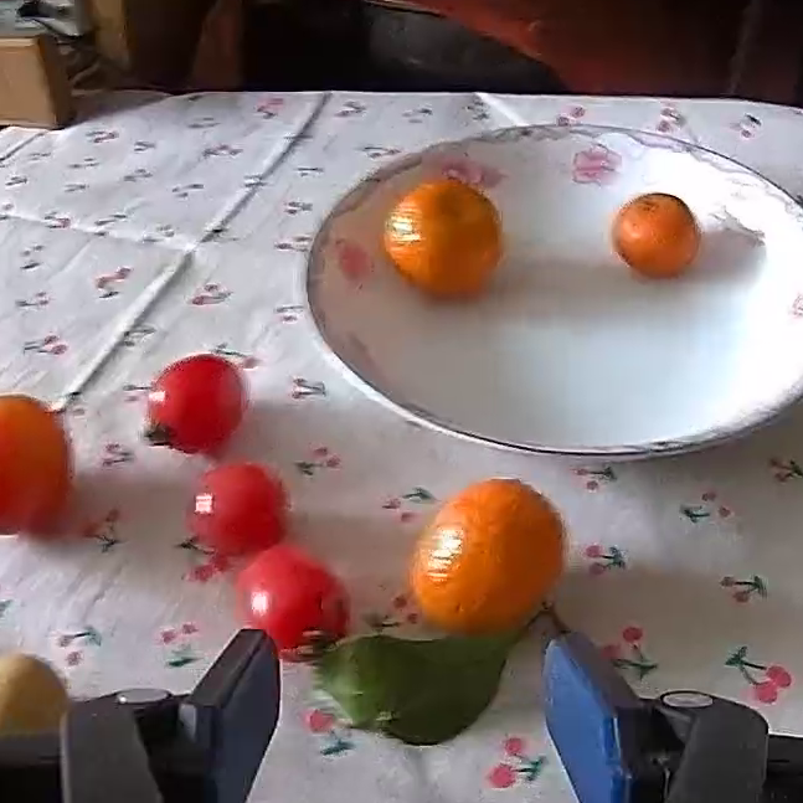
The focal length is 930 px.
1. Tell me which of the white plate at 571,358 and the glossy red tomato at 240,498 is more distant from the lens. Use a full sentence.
Of the white plate at 571,358 and the glossy red tomato at 240,498, the more remote from the camera is the white plate.
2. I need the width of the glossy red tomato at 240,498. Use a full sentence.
From the image, the width of the glossy red tomato at 240,498 is estimated at 2.7 centimetres.
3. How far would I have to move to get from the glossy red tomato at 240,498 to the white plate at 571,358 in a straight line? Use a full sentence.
Between the glossy red tomato at 240,498 and the white plate at 571,358, the distance is 12.3 centimetres.
